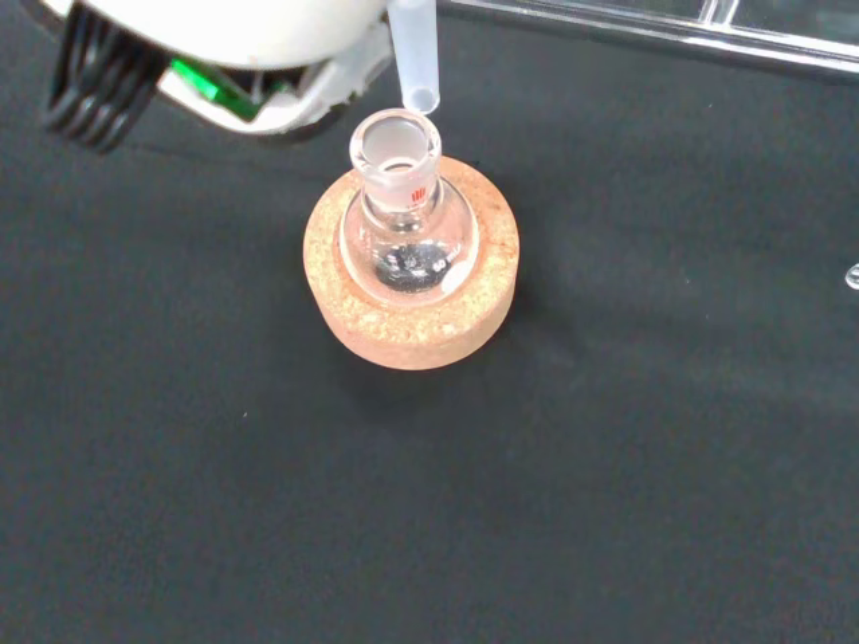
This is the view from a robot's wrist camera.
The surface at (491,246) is 30 mm above the table.
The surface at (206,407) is 0 mm above the table.
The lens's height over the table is 295 mm.
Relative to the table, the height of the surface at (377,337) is 26 mm.
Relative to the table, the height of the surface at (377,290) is 31 mm.
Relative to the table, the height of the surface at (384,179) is 88 mm.
